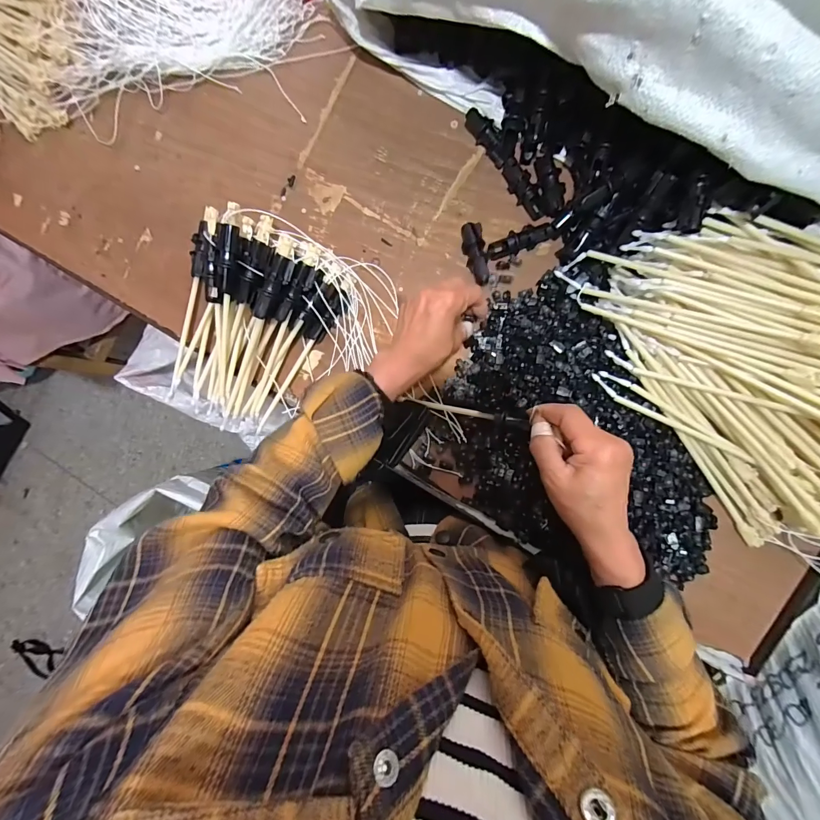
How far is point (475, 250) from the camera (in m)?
0.417
